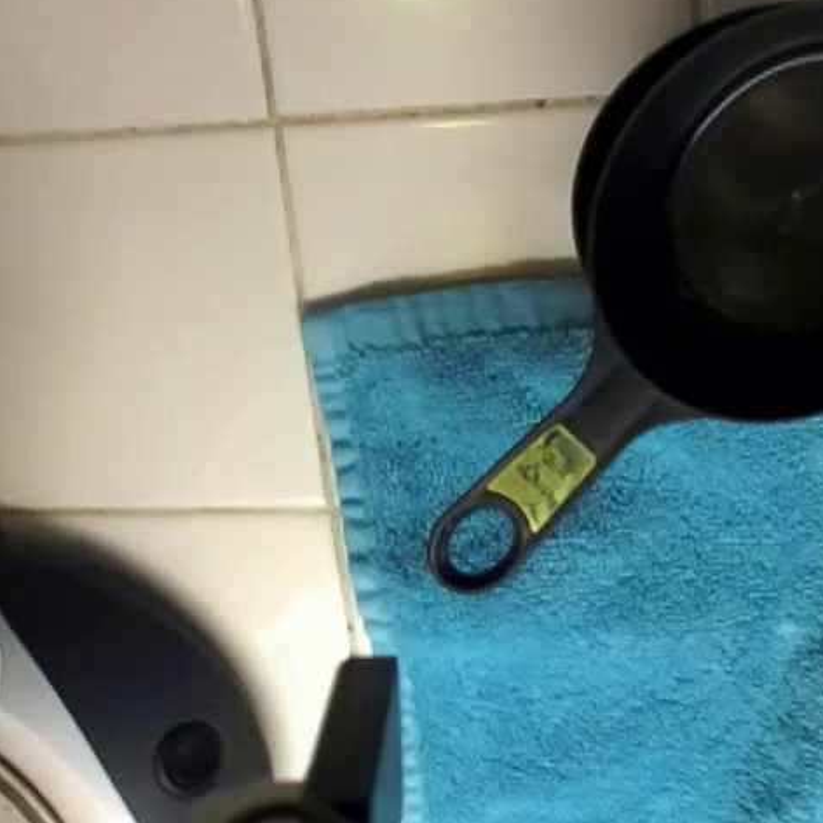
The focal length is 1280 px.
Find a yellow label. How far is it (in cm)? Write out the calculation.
Pixel: (548, 468)
Opposite edges: (515, 504), (578, 439)
Size in the image = sqrt((578 - 515)**2 + (504 - 439)**2) = 91 px
Physical size ~ 2.3 cm
Depth = focal length * physical size / size in the image = 1280 * 2.3 / 91 = 32.4 cm
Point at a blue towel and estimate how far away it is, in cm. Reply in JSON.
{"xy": [743, 712], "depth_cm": 39.0}
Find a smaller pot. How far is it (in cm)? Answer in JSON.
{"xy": [820, 206], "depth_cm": 31.2}
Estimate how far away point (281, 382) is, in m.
0.37
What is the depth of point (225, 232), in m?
0.36
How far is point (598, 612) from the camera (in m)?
0.38
